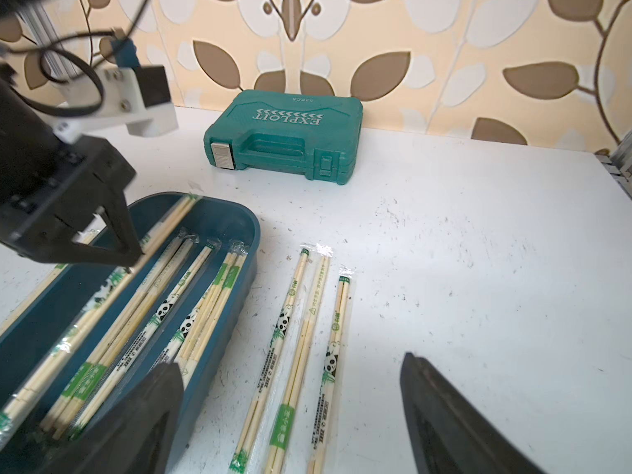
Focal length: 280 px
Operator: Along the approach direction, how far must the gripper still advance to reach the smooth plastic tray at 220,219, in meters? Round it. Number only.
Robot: 0.24
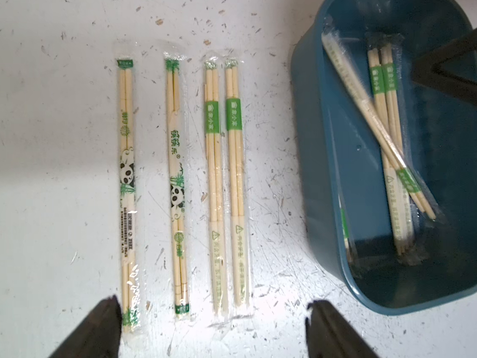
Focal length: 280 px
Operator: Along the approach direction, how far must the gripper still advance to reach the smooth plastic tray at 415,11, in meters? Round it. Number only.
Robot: 0.23
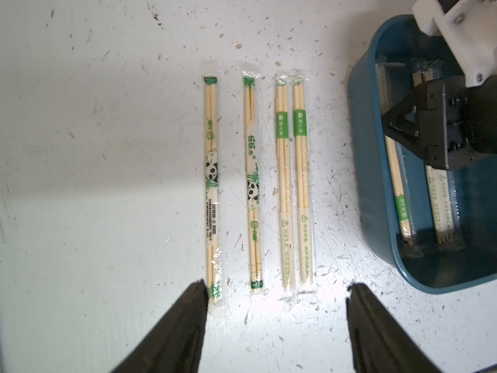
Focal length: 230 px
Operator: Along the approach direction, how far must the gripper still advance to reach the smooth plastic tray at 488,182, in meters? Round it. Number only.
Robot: 0.17
